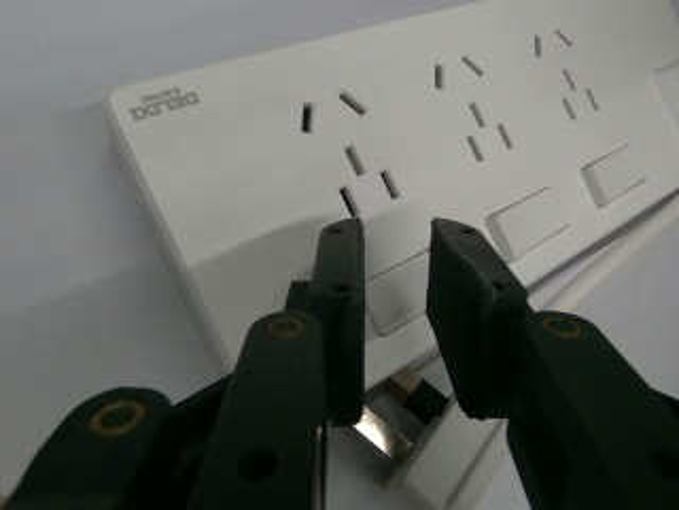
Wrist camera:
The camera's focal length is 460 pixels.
Give me the range from the camera to the strip seen at (472, 141). Measure in cm. Leave out the unit.
13.4

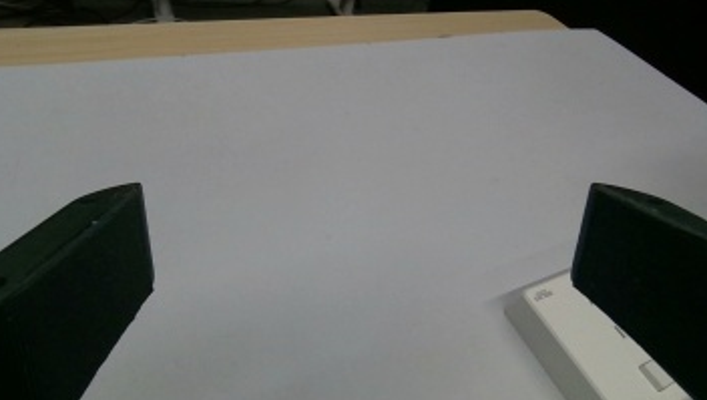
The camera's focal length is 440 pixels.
Give me the range from the camera to the surface at (131, 123). Measure in cm. Leave out the unit.
32.3

